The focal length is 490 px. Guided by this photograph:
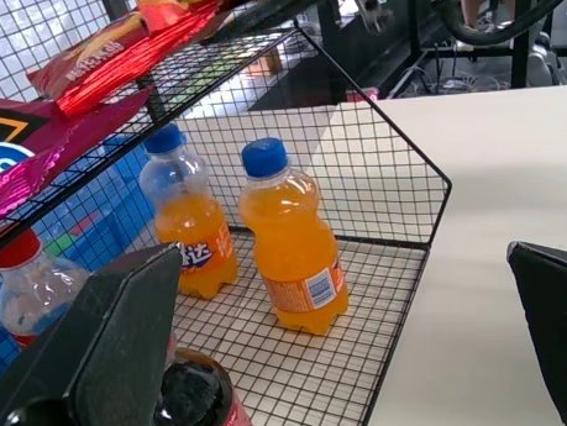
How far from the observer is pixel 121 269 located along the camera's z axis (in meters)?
0.081

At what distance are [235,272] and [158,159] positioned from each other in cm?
12.2

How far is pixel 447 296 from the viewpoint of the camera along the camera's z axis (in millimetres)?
367

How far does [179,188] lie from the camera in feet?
1.295

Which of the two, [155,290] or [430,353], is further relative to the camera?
[430,353]

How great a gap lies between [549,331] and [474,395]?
23.9cm

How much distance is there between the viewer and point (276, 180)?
318 millimetres

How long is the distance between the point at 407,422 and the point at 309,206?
0.495 ft

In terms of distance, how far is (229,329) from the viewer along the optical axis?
0.391 meters

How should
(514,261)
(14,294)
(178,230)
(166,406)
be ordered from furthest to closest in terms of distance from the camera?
(178,230) → (14,294) → (166,406) → (514,261)

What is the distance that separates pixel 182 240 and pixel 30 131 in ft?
0.640

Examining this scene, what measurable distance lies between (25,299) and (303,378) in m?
0.184

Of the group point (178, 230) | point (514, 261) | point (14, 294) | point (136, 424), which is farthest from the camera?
point (178, 230)

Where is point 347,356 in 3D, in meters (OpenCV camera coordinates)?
(0.046, 0.102, 0.342)

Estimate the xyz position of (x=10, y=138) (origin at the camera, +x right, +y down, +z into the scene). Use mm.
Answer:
(-117, -32, 217)

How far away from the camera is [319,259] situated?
13.48 inches

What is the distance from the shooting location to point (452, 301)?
14.28 inches

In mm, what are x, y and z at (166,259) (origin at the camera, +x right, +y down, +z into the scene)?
(-22, 9, 93)

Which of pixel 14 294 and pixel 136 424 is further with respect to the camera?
pixel 14 294

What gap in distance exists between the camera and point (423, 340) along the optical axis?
0.339 metres

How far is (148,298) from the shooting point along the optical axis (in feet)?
0.272

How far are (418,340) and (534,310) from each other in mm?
262

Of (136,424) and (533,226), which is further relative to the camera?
(533,226)
